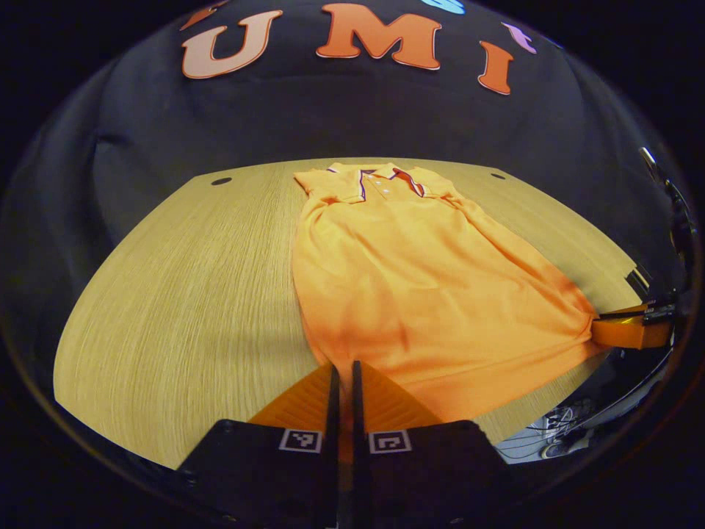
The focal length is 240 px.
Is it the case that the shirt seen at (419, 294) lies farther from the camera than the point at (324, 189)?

No.

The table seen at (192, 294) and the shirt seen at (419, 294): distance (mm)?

230

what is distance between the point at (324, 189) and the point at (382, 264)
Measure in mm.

216

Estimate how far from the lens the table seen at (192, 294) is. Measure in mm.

204

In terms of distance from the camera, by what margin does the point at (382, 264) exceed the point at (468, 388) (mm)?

107

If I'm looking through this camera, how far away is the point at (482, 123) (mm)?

586

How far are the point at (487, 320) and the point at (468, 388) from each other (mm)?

75

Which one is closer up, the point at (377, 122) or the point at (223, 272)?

point at (223, 272)

